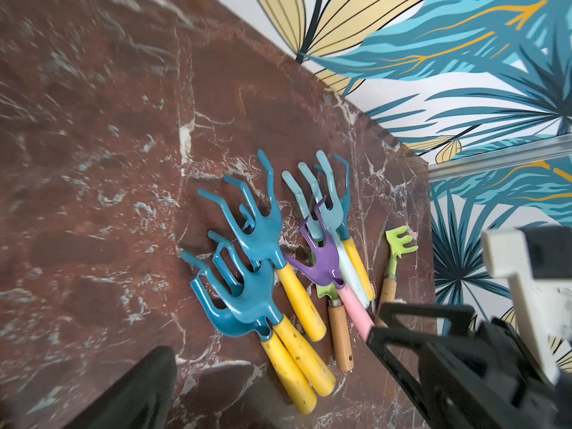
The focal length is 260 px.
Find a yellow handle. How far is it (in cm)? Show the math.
Pixel: (309, 361)
Endpoints: (281, 320), (330, 392)
Apparent size = √((330 - 281)² + (392 - 320)²) = 87 px
Physical size ≈ 9.9 cm
Depth = focal length × physical size / apparent size = 260 × 9.9 / 87 = 29.6 cm
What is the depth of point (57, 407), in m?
0.166
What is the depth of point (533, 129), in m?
0.536
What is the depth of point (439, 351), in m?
0.086
